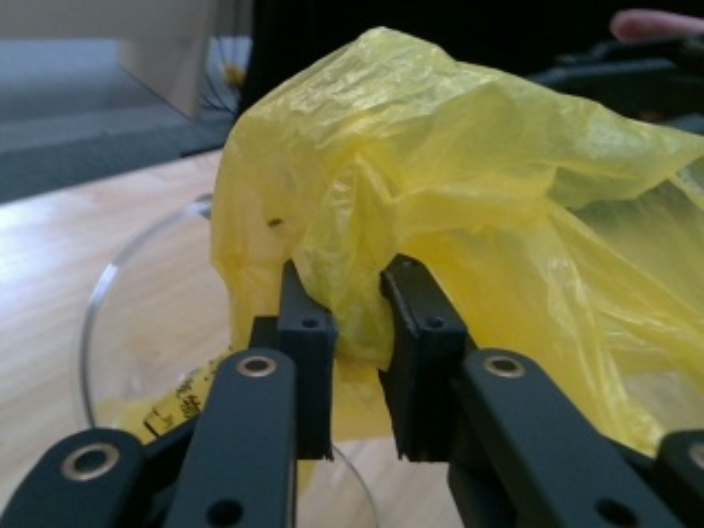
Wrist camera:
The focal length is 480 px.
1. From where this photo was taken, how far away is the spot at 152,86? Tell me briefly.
From where the picture was taken, the spot at 152,86 is about 1988 millimetres away.
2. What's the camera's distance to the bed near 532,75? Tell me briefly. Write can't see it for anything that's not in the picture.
can't see it
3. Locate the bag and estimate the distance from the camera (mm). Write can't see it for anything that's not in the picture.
456,207, 108 millimetres
